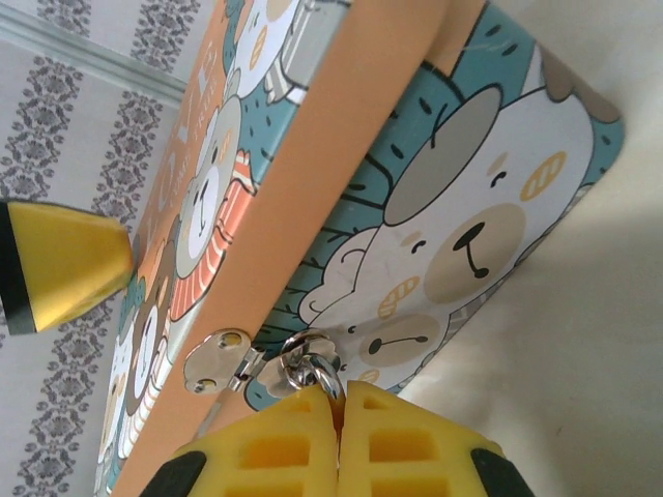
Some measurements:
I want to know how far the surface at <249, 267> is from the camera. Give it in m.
0.074 m

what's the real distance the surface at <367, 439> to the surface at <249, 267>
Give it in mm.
36 mm

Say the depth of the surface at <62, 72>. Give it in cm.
68.2 cm

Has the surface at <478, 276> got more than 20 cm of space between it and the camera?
nope

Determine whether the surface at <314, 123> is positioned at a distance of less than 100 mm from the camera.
yep

